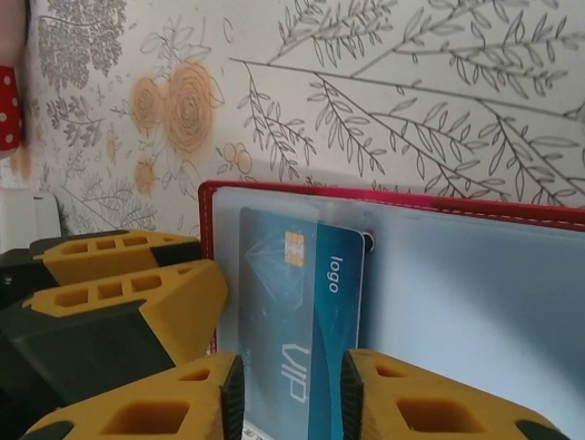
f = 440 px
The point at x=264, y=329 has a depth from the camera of 0.16 m.
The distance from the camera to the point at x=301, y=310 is 0.14 m.
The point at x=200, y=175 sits 0.20 m from the camera.
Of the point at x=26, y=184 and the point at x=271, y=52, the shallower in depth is the point at x=271, y=52.
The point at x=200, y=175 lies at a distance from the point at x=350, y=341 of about 0.11 m.
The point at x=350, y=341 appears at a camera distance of 0.14 m.
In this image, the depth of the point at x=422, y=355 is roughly 0.12 m.
